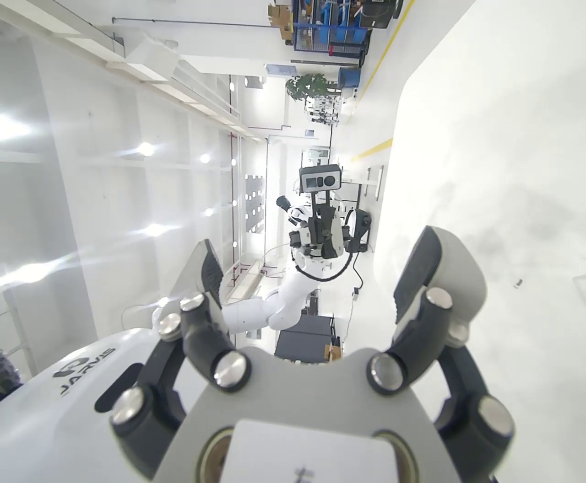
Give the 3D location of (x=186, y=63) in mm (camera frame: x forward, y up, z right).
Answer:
(4682, 3721, -2843)

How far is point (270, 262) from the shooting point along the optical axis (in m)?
7.695

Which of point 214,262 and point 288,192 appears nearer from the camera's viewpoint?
point 214,262

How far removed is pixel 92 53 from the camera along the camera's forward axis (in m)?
3.480

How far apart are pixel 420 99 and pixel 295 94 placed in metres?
5.496

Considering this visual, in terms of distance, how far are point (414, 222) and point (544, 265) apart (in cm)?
25.6

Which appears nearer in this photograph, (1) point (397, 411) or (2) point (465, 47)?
(1) point (397, 411)

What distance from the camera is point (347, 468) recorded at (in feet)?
0.136

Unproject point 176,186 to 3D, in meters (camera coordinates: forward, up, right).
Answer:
(5.063, 0.976, -3.338)

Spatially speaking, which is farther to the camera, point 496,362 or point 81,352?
point 81,352

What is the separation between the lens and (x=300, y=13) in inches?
145.38

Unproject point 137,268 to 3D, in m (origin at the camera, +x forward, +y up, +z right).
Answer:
(4.253, -0.881, -3.606)

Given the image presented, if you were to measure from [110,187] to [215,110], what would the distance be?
10.050 ft

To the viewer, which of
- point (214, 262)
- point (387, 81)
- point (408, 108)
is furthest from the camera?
point (387, 81)

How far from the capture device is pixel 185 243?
535.9cm

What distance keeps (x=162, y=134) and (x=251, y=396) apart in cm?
610.9

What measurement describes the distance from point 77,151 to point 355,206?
4.721 metres

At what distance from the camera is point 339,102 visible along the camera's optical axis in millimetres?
5300

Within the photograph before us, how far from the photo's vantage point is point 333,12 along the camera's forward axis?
11.535ft

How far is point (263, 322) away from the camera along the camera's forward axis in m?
0.606

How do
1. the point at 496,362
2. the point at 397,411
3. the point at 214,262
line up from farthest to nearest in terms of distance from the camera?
the point at 496,362, the point at 214,262, the point at 397,411

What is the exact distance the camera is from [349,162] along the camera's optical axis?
4887 mm

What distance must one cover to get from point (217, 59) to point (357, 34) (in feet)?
9.145
